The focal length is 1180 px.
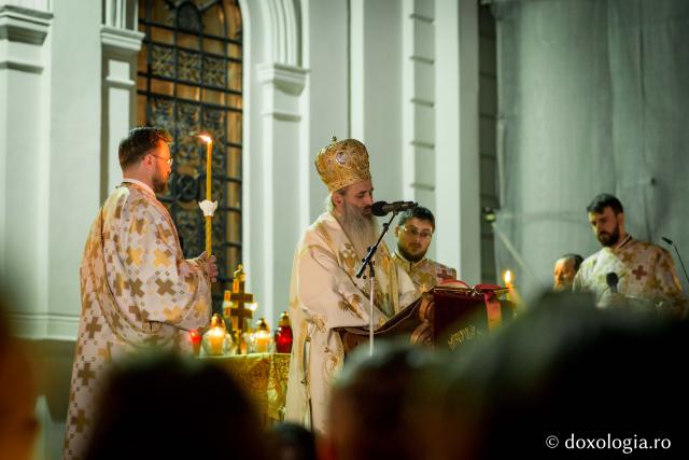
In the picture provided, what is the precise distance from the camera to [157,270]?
6.50 meters

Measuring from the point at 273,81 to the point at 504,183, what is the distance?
3.06 metres

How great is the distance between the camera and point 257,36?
11875 millimetres

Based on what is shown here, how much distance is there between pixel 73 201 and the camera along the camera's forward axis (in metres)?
9.63

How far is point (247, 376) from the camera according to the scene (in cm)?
855

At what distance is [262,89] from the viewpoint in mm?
11797

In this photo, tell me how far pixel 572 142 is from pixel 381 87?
2185mm

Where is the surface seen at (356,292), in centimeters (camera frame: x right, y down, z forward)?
(7, 36, 689)

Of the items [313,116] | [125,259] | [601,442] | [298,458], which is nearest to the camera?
[601,442]

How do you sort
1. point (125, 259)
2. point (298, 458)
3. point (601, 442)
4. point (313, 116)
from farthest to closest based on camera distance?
point (313, 116) → point (125, 259) → point (298, 458) → point (601, 442)

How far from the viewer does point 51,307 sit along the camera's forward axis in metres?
9.37

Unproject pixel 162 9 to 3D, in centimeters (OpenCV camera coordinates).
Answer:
(-176, -213, 1141)

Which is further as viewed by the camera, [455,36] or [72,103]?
[455,36]

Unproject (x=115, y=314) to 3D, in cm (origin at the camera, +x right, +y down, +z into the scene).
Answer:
(-125, 46, 645)

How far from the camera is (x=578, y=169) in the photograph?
12664mm

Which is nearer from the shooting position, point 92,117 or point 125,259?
point 125,259

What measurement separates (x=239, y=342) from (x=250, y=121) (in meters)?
3.24

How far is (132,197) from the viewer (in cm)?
664

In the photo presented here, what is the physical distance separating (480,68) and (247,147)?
3177mm

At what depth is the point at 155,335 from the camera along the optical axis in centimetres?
651

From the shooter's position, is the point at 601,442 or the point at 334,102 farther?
the point at 334,102

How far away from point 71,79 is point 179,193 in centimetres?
194

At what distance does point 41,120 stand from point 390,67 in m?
4.17
